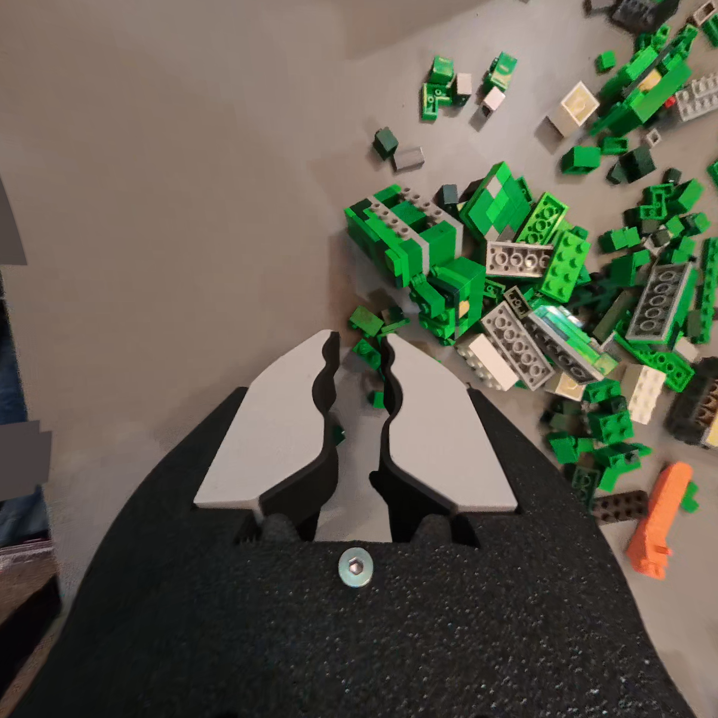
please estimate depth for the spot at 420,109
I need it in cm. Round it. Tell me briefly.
About 16 cm from the camera.
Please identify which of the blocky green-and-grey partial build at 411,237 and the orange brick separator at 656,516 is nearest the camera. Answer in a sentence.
I'd say the blocky green-and-grey partial build.
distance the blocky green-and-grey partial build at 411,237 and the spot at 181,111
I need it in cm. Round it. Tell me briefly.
Approximately 13 cm.
